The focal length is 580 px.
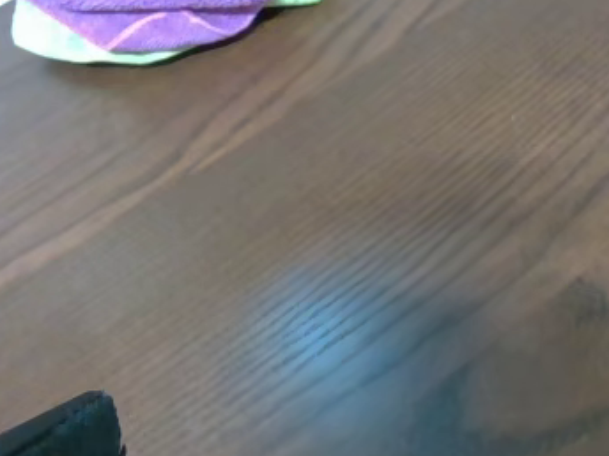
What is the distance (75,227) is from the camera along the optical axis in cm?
33.6

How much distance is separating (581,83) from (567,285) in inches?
4.50

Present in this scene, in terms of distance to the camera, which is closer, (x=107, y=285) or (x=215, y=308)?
(x=215, y=308)

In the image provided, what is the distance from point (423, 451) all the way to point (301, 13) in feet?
0.963

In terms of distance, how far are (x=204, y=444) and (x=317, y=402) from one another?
47 mm

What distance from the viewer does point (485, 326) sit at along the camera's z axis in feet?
0.700

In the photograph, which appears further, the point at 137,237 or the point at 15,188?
the point at 15,188

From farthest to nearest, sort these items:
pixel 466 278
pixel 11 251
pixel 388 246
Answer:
pixel 11 251, pixel 388 246, pixel 466 278

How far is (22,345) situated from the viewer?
29.8 cm

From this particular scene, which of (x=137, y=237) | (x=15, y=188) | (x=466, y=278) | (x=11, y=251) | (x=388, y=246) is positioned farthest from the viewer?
(x=15, y=188)

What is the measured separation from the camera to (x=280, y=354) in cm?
24.1

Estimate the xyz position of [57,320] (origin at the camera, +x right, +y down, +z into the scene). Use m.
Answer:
(-0.118, 0.045, 0.299)

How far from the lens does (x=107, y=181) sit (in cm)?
35.0

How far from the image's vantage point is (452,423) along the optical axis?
0.198m

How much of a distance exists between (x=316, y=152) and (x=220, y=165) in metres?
0.056

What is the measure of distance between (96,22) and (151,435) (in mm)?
268

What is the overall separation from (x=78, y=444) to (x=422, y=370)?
0.484ft

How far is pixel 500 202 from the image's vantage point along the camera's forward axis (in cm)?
24.4

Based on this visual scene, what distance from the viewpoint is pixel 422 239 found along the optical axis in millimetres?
247

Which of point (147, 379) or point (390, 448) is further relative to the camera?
point (147, 379)

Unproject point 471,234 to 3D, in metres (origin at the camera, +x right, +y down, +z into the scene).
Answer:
(0.072, 0.003, 0.239)

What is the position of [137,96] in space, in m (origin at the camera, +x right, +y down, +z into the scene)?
(-0.106, -0.085, 0.394)

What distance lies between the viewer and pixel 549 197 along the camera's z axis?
23.5 centimetres
